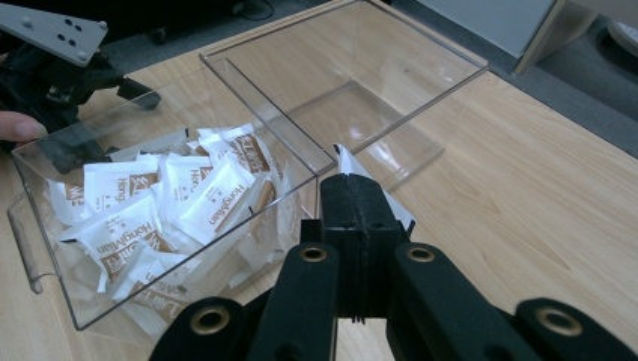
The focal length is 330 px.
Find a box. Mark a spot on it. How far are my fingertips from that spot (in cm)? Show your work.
Where the fingertips would meet: pixel (344, 199), depth: about 11.2 cm
Box: pixel (346, 78), depth: about 42.4 cm
Ahead = object depth - fingertip depth = 42.4 - 11.2 = 31.2 cm
Right of the fingertips: about 2.8 cm
Down from the fingertips: about -13.8 cm
Distance = sqrt(ahead^2 + right^2 + down^2) = sqrt(31.2^2 + 2.8^2 + (-13.8)^2) = 34.2 cm
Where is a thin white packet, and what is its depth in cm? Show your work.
Position in the image: (215, 196)
Edge pixels: (189, 233), (237, 165)
Size in pixels = sqrt((237 - 189)^2 + (233 - 165)^2) = 83 px
Real size: about 6.3 cm
Distance from the camera = focal length * real size / size in pixels = 330 * 6.3 / 83 = 25.0 cm
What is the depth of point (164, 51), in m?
1.472
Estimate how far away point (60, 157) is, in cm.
24.5
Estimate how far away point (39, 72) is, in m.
0.264
